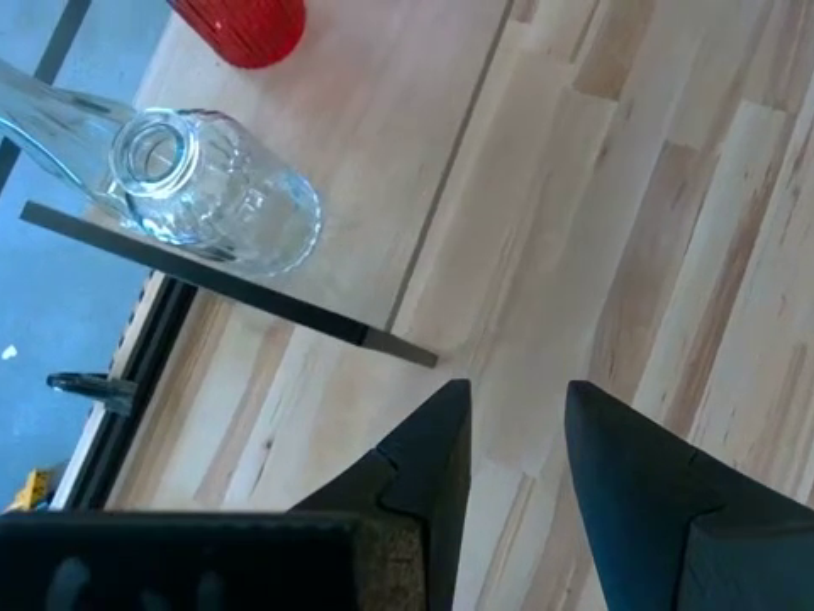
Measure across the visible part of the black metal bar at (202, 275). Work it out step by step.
Real span ≈ 26.0 cm
Endpoints: (25, 209), (434, 362)
Apparent span = √((434 − 25)² + (362 − 209)²) = 437 px
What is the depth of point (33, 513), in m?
0.035
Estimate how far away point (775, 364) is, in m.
0.392
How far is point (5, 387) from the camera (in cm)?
141.9
